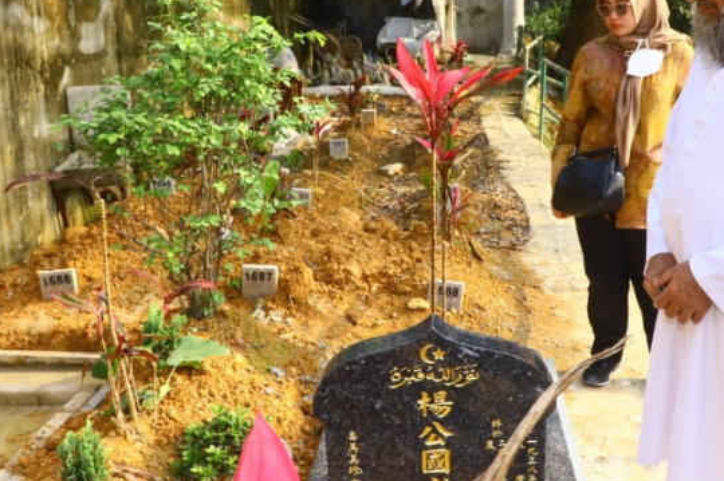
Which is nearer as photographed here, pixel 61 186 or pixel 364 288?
pixel 364 288

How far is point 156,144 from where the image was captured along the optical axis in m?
3.91

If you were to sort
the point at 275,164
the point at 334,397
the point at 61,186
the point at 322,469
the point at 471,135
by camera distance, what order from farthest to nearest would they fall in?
1. the point at 471,135
2. the point at 61,186
3. the point at 275,164
4. the point at 322,469
5. the point at 334,397

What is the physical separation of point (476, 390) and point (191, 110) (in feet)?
7.32

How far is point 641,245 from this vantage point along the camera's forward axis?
3.48 meters

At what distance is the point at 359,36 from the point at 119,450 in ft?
41.0

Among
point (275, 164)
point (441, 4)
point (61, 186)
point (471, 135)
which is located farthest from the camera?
point (441, 4)

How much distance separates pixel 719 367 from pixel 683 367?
10 centimetres

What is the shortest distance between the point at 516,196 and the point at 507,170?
2.59 feet

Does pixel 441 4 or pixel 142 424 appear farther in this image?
pixel 441 4

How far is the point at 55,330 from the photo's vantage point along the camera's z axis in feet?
14.7

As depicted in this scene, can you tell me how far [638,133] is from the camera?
3.41 m

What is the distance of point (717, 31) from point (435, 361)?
1079mm

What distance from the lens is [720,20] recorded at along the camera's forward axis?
2.22m

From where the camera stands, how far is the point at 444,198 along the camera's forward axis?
5.64 m

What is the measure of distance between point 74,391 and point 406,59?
6.26 feet

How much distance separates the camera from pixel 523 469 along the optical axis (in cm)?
247

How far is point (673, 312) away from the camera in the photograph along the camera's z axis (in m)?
2.25

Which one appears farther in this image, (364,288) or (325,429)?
(364,288)

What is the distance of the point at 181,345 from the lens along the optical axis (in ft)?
11.8

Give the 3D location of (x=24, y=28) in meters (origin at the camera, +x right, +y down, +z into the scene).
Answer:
(-1.88, -1.20, 5.57)

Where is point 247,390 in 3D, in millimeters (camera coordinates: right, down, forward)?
(-422, 562, 3654)

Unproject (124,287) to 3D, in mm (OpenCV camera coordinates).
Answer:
(-1172, 231, 4911)
